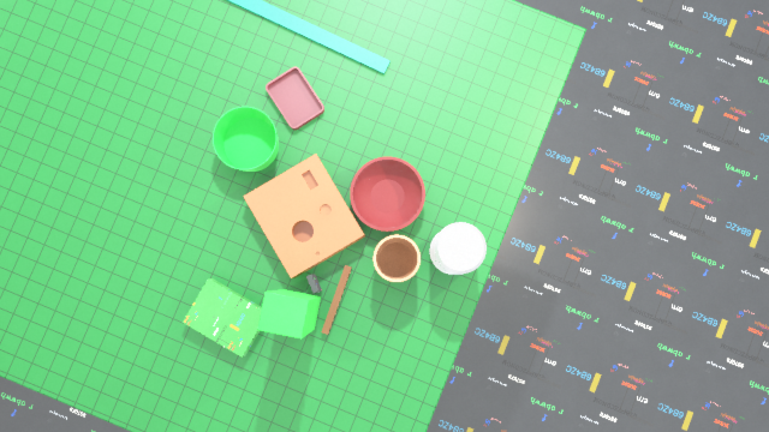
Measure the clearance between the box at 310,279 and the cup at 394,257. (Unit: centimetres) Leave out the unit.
8
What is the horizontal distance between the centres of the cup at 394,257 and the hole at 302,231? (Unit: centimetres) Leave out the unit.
13
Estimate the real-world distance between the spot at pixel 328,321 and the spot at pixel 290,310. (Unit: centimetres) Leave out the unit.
16
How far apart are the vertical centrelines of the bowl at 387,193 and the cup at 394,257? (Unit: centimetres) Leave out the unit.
9
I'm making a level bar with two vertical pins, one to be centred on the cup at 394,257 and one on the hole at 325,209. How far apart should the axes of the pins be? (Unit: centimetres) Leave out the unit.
12
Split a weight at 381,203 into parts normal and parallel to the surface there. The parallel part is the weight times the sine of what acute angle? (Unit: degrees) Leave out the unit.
1
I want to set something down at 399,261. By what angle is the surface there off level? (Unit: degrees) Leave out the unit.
0
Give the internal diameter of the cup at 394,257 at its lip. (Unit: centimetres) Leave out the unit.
5
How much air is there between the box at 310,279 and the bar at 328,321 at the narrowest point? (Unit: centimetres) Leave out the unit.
2
